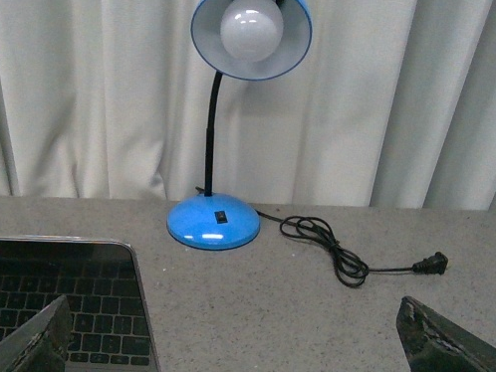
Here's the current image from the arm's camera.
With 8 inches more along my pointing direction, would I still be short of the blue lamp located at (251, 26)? Yes.
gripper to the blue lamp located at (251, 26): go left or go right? Right.
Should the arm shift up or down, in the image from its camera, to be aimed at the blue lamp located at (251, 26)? Up.
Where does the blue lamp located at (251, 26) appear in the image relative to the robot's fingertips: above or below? Above.
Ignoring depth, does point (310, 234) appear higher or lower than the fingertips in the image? Higher.
